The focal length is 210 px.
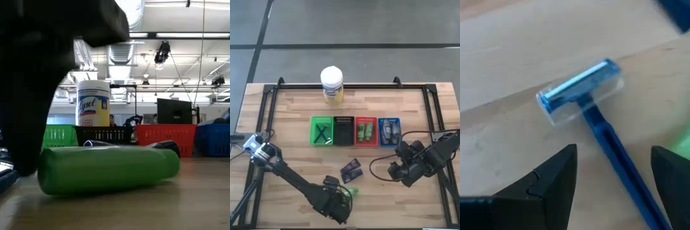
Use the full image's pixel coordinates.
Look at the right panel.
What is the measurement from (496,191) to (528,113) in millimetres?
53

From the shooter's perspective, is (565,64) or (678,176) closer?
(678,176)

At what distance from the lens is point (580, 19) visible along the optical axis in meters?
0.11

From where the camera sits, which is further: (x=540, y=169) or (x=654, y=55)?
(x=654, y=55)

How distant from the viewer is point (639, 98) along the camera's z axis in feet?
0.38

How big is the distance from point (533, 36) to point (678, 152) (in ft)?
0.34

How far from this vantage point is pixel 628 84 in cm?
11.6

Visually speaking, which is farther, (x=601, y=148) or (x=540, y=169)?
(x=601, y=148)

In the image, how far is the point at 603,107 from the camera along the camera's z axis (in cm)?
11.8

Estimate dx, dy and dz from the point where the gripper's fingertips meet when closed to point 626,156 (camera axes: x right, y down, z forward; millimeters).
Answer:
(9, 4, 10)

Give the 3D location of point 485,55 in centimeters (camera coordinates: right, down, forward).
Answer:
(-4.9, -3.3, 11.9)

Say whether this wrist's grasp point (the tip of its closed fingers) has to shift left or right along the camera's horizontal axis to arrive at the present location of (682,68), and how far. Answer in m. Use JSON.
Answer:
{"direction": "right", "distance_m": 0.040}

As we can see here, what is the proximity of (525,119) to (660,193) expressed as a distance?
0.08 m

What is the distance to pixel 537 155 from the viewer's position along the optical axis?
0.412 feet

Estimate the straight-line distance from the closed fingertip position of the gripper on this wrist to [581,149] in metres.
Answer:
0.02

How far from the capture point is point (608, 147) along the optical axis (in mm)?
117

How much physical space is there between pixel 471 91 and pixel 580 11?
7.5cm

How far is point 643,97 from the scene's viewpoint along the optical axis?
116 millimetres

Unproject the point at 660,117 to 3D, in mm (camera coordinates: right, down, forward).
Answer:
(50, 1, 117)

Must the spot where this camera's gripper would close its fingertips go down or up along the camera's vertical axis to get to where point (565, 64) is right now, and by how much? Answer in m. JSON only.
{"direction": "up", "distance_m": 0.048}

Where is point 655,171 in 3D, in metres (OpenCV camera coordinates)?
(0.039, 0.027, 0.097)

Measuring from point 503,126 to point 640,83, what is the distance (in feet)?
0.27

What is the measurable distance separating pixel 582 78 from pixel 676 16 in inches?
2.37

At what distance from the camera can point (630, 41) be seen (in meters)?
0.11

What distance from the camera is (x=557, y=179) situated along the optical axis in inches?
2.74
